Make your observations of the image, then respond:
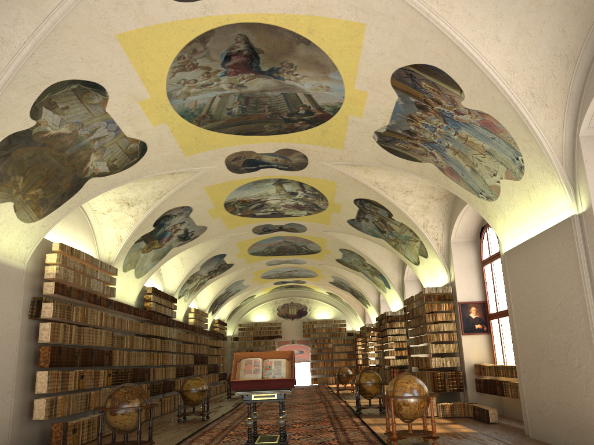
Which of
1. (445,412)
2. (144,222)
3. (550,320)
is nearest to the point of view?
(550,320)

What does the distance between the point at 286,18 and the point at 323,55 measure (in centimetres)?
120

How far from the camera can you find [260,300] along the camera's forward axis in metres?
41.6

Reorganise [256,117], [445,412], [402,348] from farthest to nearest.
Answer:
[402,348] → [445,412] → [256,117]

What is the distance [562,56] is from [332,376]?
34.9 metres

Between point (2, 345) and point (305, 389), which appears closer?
point (2, 345)

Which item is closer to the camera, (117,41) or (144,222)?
(117,41)

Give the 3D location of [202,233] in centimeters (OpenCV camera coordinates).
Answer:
(-378, 4, 2050)

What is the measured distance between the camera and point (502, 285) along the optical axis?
1454cm

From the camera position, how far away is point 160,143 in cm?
1265

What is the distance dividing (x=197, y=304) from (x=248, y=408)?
2198 centimetres

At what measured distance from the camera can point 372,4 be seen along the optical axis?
815cm

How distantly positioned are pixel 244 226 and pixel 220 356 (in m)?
20.1

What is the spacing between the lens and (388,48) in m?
9.11

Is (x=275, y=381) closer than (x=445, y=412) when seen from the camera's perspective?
Yes

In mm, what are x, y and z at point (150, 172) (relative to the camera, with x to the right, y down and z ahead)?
(-3927, -1621, 13790)

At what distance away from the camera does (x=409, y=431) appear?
10.5 m

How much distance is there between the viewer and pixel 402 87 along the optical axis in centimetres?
1008

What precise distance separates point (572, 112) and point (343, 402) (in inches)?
618

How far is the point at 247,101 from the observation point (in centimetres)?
1164

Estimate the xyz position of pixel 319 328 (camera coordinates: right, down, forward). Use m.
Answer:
(1.74, 7.51, 40.17)

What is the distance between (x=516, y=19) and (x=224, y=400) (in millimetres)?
22534

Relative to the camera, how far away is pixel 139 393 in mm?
10630
